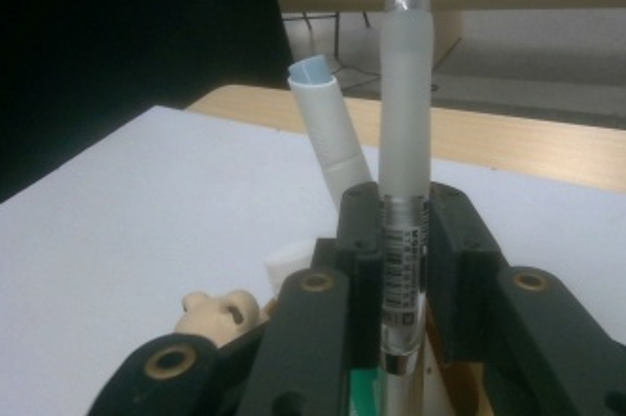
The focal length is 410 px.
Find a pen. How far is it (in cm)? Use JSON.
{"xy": [405, 52], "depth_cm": 8.7}
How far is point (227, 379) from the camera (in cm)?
6.2
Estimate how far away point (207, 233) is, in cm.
28.7
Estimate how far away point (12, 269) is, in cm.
29.7
